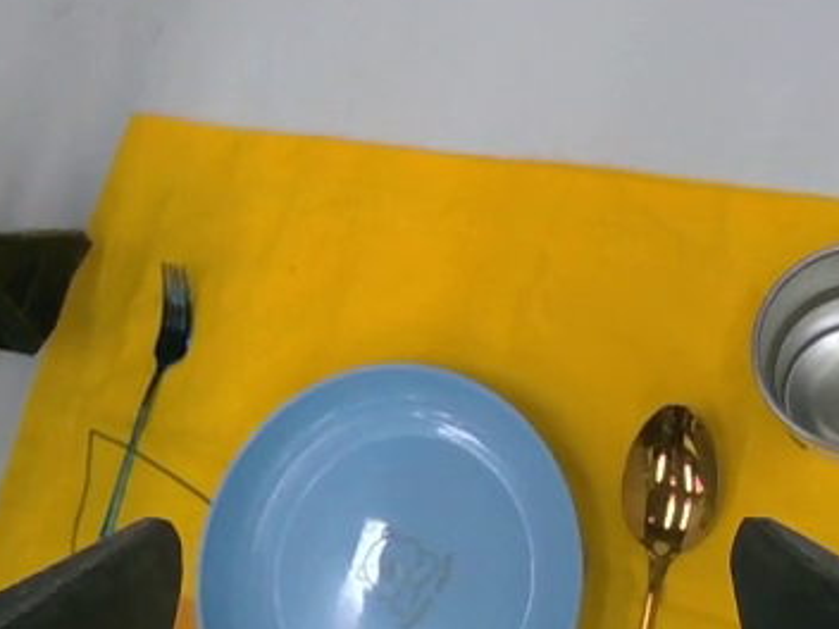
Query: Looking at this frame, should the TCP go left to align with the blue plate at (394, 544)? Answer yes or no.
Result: Yes
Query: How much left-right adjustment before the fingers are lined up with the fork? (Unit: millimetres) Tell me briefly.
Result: It comes to 168 millimeters to the left.
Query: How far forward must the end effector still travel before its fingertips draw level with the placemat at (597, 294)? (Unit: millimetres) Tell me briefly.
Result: Estimated 253 millimeters.
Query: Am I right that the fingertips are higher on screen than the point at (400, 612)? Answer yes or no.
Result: Yes.
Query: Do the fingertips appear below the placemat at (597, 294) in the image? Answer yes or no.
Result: Yes.
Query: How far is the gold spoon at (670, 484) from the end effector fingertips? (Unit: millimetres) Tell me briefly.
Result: My estimate: 264 millimeters.
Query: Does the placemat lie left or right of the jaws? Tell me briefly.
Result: From what I can see, right.
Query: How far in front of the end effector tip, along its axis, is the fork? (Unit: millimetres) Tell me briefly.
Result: The fork: 307 millimeters.
